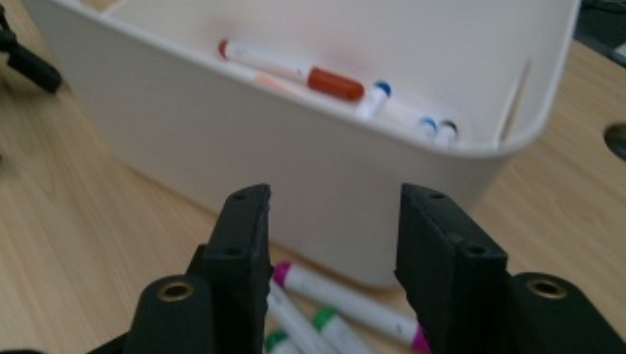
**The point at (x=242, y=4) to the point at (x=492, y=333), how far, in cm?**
34.4

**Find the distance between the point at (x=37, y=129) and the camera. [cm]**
32.5

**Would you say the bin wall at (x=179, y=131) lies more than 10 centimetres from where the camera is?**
Yes.

